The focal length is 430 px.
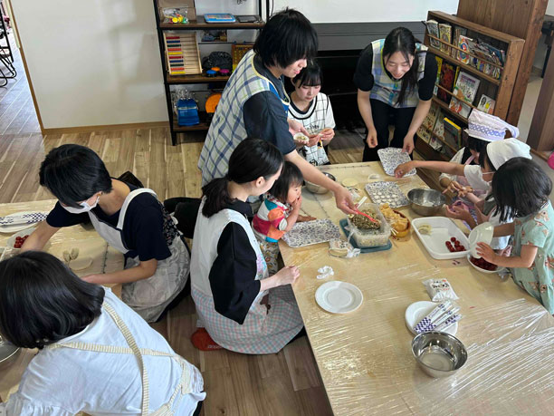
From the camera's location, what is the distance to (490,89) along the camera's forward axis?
2908 mm

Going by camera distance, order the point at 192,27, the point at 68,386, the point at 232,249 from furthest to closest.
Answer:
the point at 192,27, the point at 232,249, the point at 68,386

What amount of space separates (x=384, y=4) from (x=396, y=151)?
253 cm

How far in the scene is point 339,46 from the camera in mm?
3731

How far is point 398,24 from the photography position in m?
4.24

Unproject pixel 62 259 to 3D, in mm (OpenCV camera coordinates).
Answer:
(-867, 209, 1734)

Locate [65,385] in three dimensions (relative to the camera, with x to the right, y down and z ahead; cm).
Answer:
(-52, 44, 106)

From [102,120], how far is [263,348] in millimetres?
3267

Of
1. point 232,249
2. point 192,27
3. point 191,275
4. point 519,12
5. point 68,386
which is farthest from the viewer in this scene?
point 192,27

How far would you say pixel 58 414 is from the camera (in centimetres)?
108

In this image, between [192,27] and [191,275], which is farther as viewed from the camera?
[192,27]

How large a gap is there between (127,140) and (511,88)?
328 centimetres

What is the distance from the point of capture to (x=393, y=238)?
5.90 feet

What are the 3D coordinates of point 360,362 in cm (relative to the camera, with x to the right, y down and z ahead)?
(25, 47, 128)

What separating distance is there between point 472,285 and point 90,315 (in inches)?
50.4

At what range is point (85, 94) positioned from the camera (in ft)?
13.5

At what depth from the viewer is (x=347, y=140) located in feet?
13.7

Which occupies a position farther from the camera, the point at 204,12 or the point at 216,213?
the point at 204,12

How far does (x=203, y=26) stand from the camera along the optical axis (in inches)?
142

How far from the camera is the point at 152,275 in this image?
1911 millimetres

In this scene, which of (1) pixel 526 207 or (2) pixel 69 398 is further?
(1) pixel 526 207

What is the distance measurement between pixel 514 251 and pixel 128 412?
4.90 ft

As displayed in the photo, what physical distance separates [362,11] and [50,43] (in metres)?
2.95
